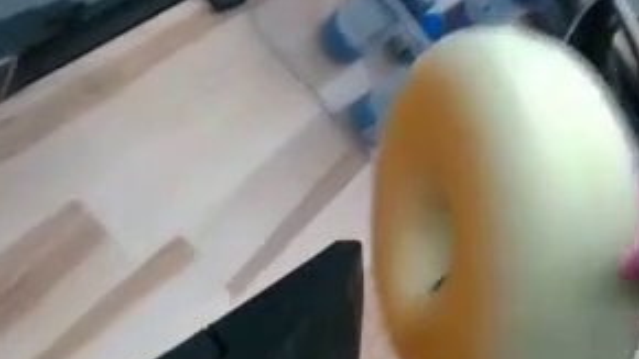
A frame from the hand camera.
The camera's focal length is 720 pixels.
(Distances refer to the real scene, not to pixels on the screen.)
The distance of the spot at (505, 104) from the spot at (300, 249) is about 307 millimetres.
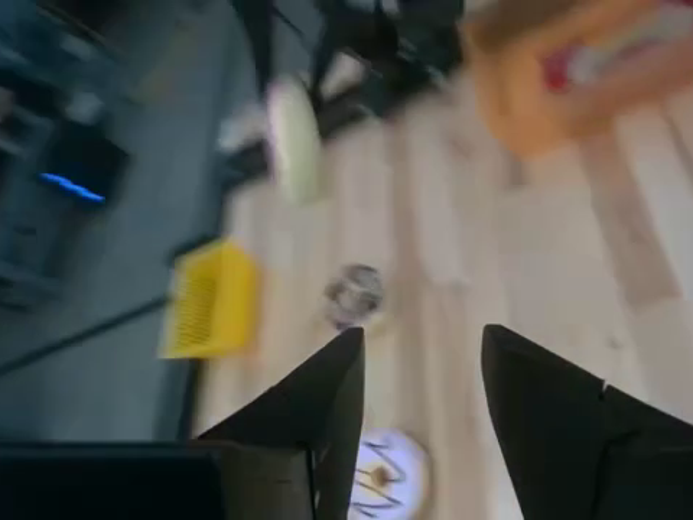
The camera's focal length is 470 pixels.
The distance of the spot at (25, 208) from the spot at (534, 207) is about 4072 millimetres.
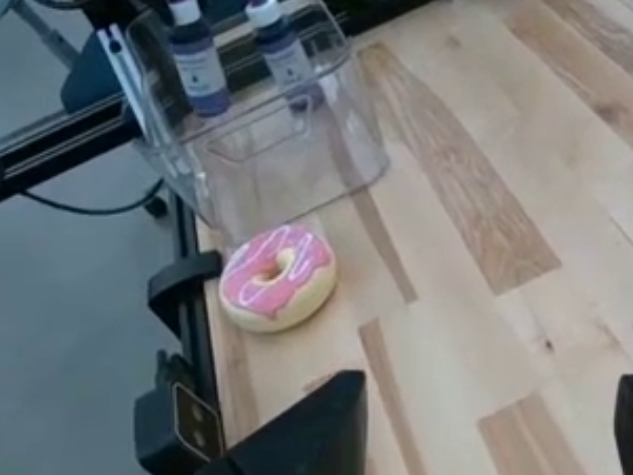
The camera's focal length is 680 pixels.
The distance of the spot at (331, 373) from the spot at (406, 152) is about 209 millimetres.
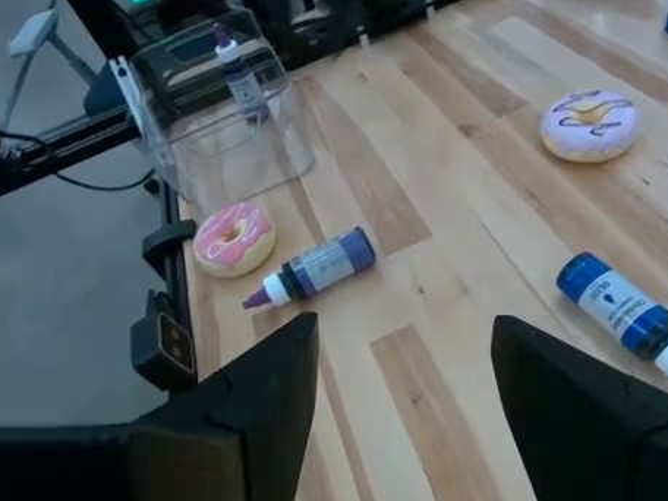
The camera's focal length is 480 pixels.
The distance of the spot at (391, 66) from the spot at (224, 54) is about 217 millimetres.
